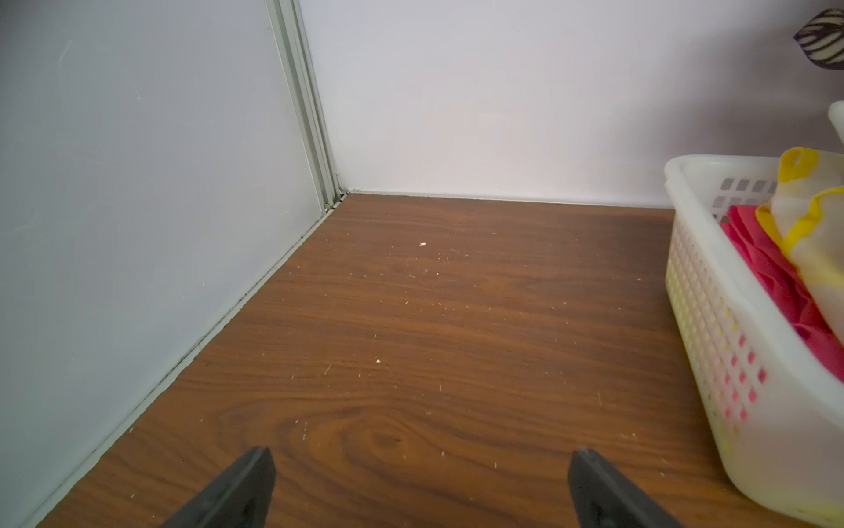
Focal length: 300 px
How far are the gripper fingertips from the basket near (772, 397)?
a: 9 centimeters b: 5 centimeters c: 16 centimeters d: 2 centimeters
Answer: c
